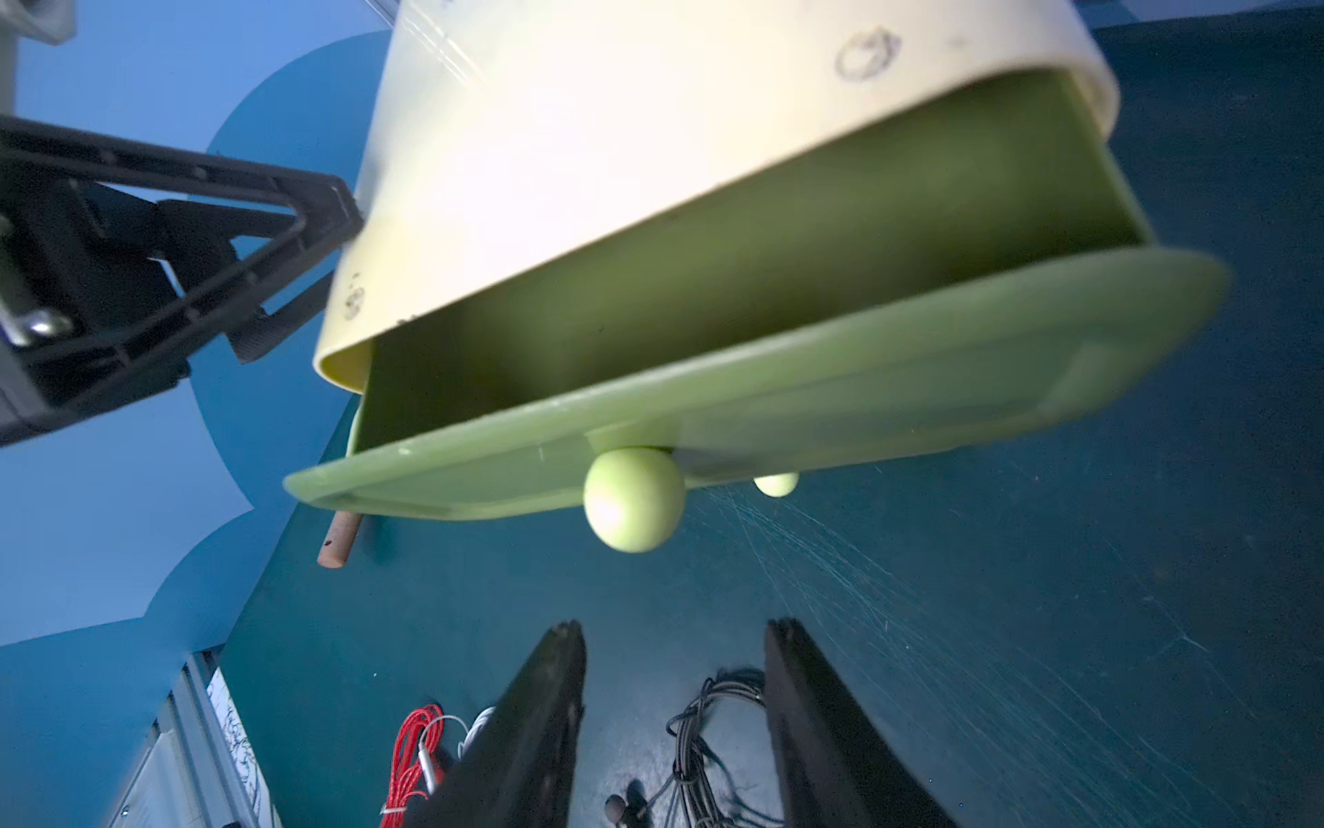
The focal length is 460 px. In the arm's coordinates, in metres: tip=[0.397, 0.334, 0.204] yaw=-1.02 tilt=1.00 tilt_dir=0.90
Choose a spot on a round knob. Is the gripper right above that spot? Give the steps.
Round knob: at (632, 484)
Going straight down, the gripper lands at: (828, 644)
Offset right in the image ≈ 0.002 m
Offset up in the image ≈ 0.029 m
Image right, in the arm's axes = (cos(yaw), sin(yaw)) = (cos(-1.02), sin(-1.02)) = (0.523, -0.852)
Image up, in the arm's axes = (-sin(yaw), cos(yaw)) = (0.852, 0.523)
Move = offset right · image right + offset up · image up = 0.002 · (0.523, -0.852) + 0.029 · (0.852, 0.523) = (0.026, 0.013) m
New position = tip + move = (0.397, 0.334) + (0.026, 0.013) = (0.423, 0.347) m
Distance to move = √(0.026² + 0.013²) = 0.029 m
Lined up (within 0.02 m)? 0.029 ≥ 0.02, so no
